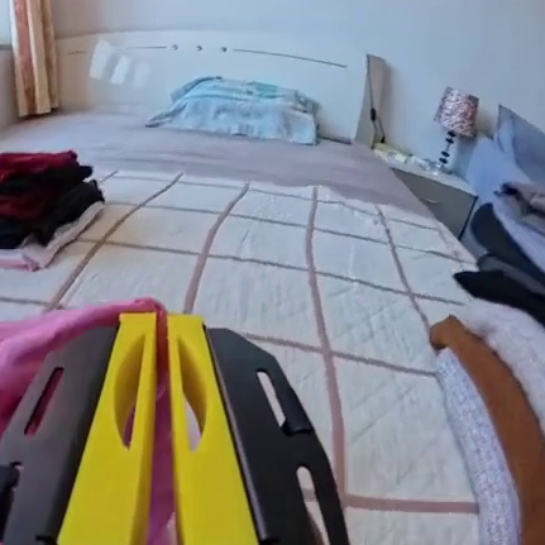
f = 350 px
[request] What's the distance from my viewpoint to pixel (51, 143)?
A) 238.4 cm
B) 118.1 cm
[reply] B
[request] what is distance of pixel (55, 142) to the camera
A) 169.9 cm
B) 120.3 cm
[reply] B
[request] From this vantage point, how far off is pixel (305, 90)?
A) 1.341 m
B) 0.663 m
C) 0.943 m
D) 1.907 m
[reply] D
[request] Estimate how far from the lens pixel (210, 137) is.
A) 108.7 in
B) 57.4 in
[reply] B
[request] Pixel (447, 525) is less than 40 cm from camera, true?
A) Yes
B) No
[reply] A
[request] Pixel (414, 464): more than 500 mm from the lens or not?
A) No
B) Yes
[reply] A
